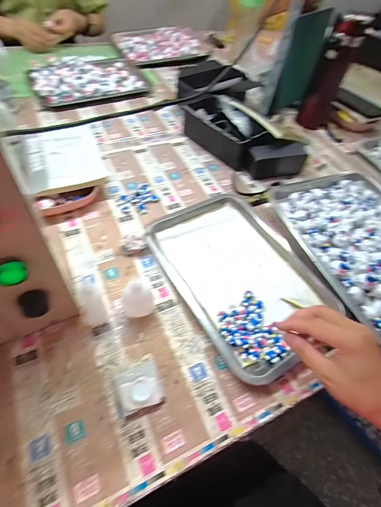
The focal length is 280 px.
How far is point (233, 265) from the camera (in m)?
0.452
